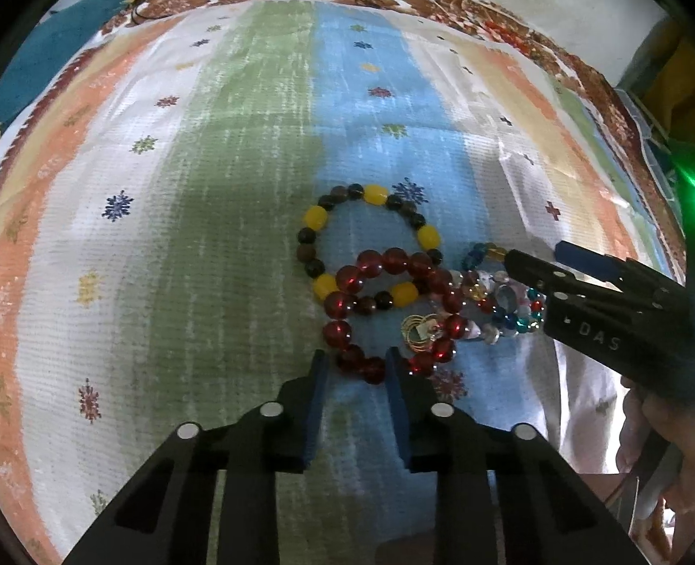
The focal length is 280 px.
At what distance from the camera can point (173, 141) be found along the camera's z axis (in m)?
0.150

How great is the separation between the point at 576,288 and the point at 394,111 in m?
0.184

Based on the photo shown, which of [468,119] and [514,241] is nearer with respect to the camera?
[514,241]

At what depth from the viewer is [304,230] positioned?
0.141 metres

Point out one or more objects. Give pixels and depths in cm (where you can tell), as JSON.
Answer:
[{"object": "red bead bracelet", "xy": [387, 305]}, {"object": "yellow-and-dark bracelet", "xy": [365, 246]}, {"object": "striped cloth", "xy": [243, 183], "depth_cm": 14.8}]

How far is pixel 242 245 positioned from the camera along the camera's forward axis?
0.134 m

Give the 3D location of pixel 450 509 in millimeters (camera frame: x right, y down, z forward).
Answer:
(20, 46, 39)

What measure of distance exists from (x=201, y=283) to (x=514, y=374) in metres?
0.178

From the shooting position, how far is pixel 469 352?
136 millimetres

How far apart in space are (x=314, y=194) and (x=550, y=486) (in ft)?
0.544

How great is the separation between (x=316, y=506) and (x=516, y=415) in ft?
0.393

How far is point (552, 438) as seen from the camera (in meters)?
0.125

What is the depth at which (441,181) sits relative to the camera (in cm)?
17.3

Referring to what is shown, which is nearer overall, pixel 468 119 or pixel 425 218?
pixel 425 218

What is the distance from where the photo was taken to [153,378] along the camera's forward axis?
0.098 meters

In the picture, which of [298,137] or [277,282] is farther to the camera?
[298,137]

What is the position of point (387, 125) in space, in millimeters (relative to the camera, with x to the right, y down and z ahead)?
(29, -118, 184)

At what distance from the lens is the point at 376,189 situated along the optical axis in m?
0.156
